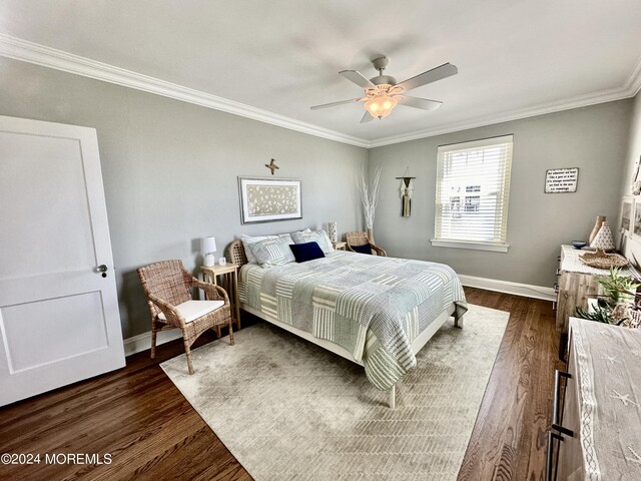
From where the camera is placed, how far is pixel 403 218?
16.7ft

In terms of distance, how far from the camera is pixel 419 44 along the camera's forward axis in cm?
208

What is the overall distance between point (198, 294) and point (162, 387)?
1075mm

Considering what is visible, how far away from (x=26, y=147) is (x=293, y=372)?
8.97 feet

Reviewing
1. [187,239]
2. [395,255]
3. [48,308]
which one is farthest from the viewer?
[395,255]

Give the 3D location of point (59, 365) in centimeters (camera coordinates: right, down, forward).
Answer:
(-213, 102, 216)

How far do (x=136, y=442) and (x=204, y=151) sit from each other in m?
2.75

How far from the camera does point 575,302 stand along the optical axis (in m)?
2.49

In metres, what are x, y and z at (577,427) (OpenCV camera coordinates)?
(0.70, 0.51, 0.72)

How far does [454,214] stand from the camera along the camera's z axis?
4453mm

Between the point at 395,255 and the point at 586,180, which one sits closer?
the point at 586,180

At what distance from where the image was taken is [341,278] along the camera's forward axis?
2.68 m

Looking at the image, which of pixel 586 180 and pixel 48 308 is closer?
pixel 48 308

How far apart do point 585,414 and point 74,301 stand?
3.15m

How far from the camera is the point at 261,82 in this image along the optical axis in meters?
2.72

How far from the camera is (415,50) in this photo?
2.15 meters

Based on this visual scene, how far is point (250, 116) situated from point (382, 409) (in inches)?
139

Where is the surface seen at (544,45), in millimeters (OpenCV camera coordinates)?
(1797, -1564, 2123)

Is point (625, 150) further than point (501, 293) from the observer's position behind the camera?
No

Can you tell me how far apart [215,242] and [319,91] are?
2148 mm

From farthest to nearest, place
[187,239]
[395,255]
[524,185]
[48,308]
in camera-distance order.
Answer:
1. [395,255]
2. [524,185]
3. [187,239]
4. [48,308]

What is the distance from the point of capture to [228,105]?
127 inches

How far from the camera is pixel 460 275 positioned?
4.51 metres
